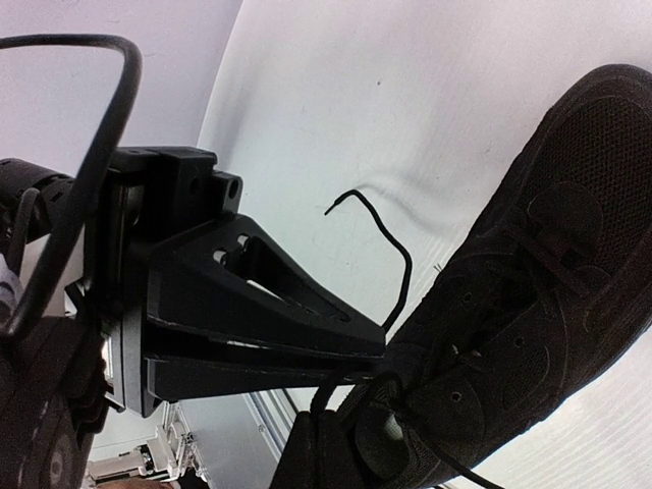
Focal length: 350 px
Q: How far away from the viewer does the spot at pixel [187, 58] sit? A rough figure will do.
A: 19 in
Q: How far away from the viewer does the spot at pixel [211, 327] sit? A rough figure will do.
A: 4 in
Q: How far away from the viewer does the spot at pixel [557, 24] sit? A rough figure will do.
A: 6 in
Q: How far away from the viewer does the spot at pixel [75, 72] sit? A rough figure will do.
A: 16 in
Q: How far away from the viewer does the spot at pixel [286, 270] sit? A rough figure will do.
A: 5 in
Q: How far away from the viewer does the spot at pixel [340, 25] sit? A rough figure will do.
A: 11 in
